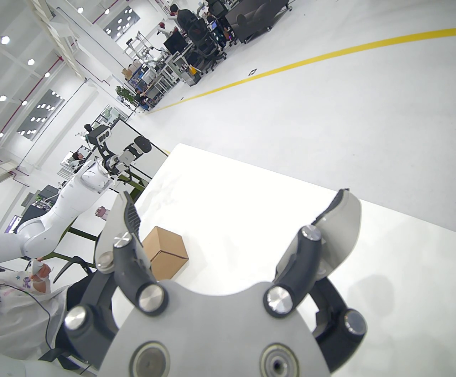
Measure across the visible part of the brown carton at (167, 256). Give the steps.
Physical size ≈ 12.3 cm
Endpoints: (156, 226), (174, 274)
Size in pixels = √((174 − 156)² + (274 − 226)²) = 51 px
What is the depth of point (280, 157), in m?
1.235
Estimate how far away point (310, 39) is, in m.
1.925
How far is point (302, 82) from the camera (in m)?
1.551
